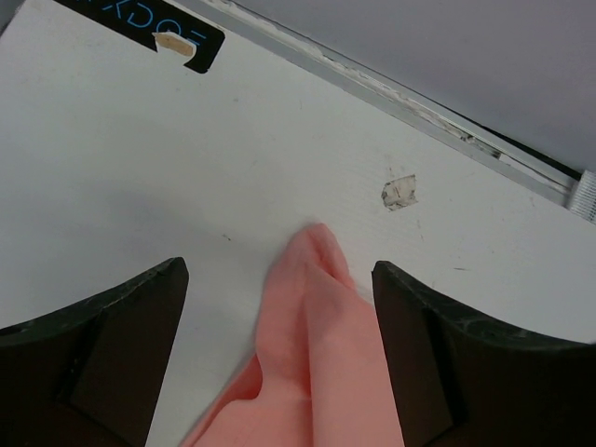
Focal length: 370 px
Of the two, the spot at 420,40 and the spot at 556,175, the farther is the spot at 556,175.
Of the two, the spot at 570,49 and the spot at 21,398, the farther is the spot at 570,49.
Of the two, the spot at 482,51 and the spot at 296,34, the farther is the spot at 296,34.
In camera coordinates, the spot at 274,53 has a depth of 251 millimeters.
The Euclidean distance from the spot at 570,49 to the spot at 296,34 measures 176 millimeters.
